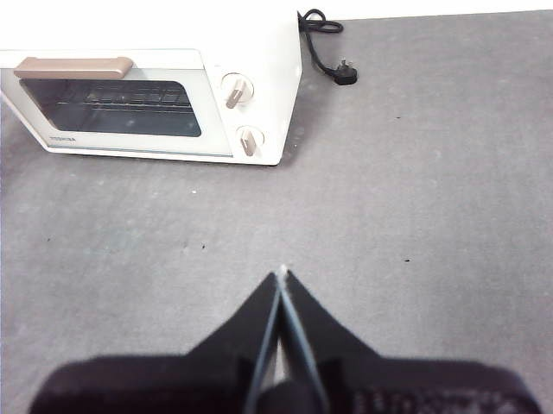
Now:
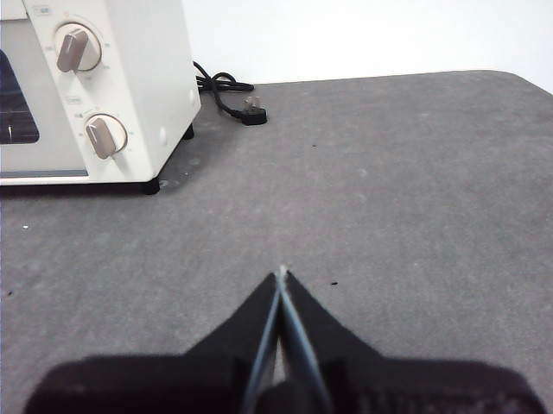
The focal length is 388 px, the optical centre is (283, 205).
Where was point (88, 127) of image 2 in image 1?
[242, 139]
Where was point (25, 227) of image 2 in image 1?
[194, 192]
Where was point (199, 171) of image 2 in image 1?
[304, 142]
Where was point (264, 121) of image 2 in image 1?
[354, 81]
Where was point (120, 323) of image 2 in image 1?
hidden
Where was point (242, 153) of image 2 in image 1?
[337, 122]
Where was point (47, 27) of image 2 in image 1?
[217, 75]
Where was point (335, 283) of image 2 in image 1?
[408, 260]
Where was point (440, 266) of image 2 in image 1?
[482, 253]
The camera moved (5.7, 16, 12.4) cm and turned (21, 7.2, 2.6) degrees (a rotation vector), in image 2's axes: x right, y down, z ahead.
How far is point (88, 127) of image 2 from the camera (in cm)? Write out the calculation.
Same point in image 1: (242, 139)
Lens distortion: small
With the camera's turn undone = (242, 139) rotated by (-21, -7.2, -2.6) degrees = (191, 286)
Parallax in y = 286 - 127 = 159 px
Pixels from centre = 286 - 205 = 81 px
Depth = (focal length * move down - pixels from centre * move ahead) / parallax = (388 * 16 - 81 * 12.4) / 159 = (6208 - 1004.4) / 159 = 5203.6 / 159 = 32.7 cm
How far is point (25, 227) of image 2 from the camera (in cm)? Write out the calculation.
Same point in image 1: (194, 192)
Lens distortion: small
With the camera's turn undone = (194, 192) rotated by (-21, -7.2, -2.6) degrees = (136, 348)
Parallax in y = 348 - 227 = 121 px
Pixels from centre = 348 - 205 = 143 px
Depth = (focal length * move down - pixels from centre * move ahead) / parallax = (388 * 16 - 143 * 12.4) / 121 = (6208 - 1773.2) / 121 = 4434.8 / 121 = 36.7 cm
